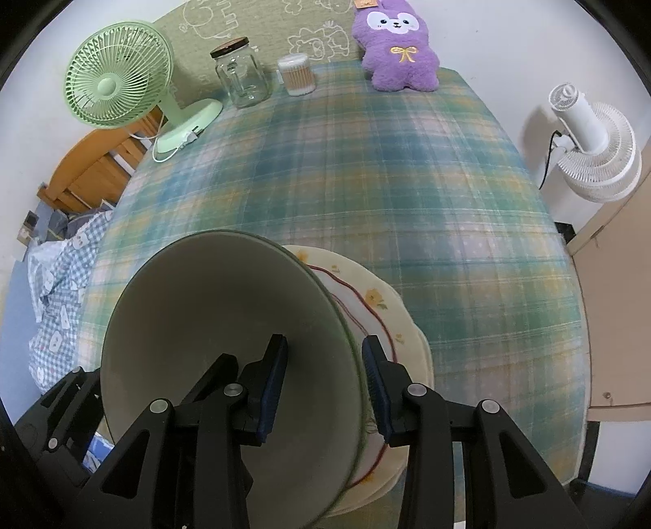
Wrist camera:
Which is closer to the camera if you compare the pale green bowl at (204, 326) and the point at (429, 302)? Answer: pale green bowl at (204, 326)
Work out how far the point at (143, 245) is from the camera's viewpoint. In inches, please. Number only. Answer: 11.5
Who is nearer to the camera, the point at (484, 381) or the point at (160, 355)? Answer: point at (160, 355)
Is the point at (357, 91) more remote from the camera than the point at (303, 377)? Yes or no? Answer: Yes
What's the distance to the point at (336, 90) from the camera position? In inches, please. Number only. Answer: 13.6
